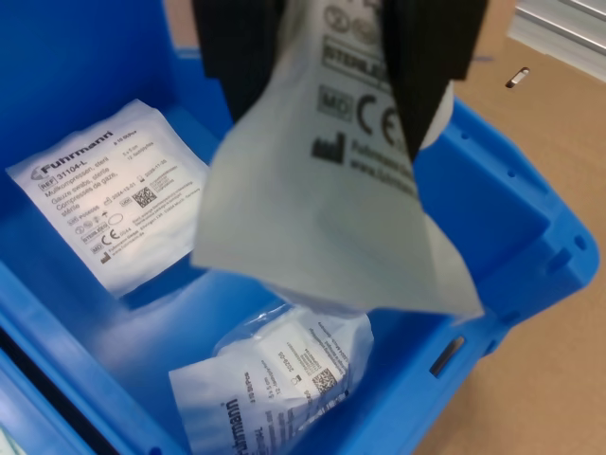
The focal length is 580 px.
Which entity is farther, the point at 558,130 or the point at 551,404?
the point at 558,130

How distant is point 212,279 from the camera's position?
28.3 cm

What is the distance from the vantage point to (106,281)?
251 mm

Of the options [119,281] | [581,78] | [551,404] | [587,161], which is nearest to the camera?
[119,281]

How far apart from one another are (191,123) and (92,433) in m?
0.211

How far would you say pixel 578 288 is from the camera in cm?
19.5

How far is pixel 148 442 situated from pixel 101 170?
159 millimetres

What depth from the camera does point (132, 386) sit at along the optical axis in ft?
0.832

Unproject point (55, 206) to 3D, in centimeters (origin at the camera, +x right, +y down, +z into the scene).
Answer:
(-11.0, -0.9, 25.9)

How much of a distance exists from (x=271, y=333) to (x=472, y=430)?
0.107 m

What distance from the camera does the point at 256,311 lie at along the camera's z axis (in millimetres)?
275

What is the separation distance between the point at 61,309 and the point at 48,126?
3.43 inches

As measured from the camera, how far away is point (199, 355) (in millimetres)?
263

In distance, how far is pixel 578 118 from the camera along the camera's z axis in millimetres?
385

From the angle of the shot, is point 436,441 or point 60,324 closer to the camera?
point 60,324

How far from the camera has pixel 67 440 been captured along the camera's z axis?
135mm

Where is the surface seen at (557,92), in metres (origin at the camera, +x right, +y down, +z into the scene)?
(0.170, -0.091, 0.400)

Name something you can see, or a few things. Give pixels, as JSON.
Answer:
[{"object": "white packet", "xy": [327, 205]}]
